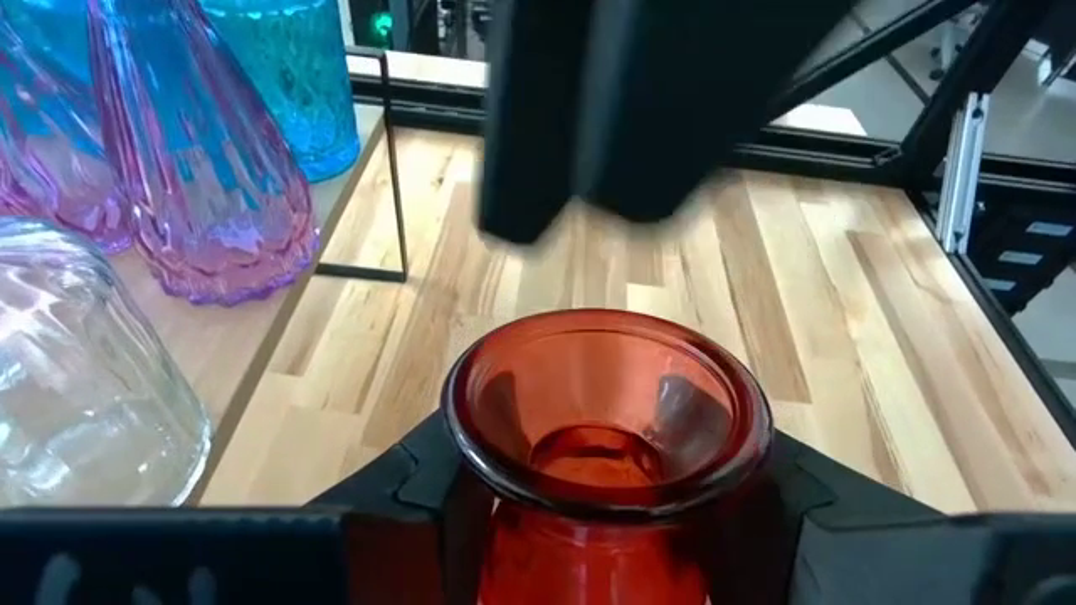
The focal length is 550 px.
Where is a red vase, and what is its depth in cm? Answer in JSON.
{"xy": [607, 410], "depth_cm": 10.3}
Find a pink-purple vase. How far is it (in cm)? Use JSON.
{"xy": [195, 150], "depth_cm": 18.3}
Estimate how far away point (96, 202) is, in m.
0.200
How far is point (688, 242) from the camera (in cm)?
50.2
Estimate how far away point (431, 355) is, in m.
0.387
